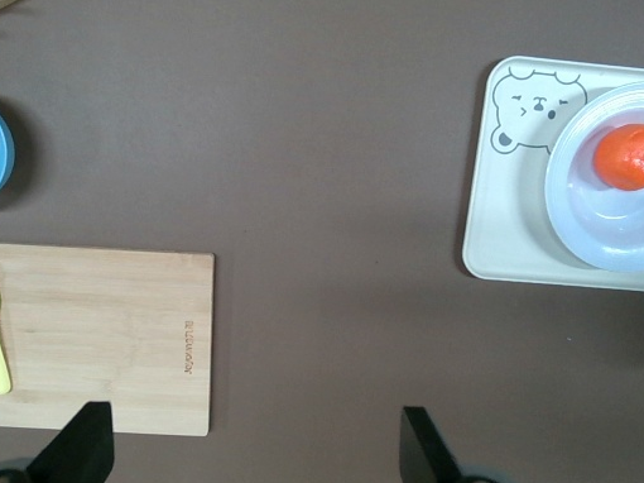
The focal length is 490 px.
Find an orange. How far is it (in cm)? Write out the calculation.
Location: (633, 157)
Edges: (623, 125), (643, 186)
Size in pixels = sqrt((643 - 623)**2 + (186 - 125)**2) = 64 px
Real size ~ 7.4 cm
Depth = focal length * real size / size in pixels = 490 * 7.4 / 64 = 56.7 cm
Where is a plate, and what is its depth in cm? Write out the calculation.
Location: (619, 230)
Edges: (616, 89), (616, 269)
Size in pixels = 269 - 89 = 180 px
Real size ~ 22.0 cm
Depth = focal length * real size / size in pixels = 490 * 22.0 / 180 = 59.9 cm
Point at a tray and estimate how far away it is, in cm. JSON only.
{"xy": [534, 94], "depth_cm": 58.2}
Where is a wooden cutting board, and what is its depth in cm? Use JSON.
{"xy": [100, 324], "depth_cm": 60.3}
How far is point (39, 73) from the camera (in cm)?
56.3
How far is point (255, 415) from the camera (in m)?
0.641
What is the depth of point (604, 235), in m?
0.611
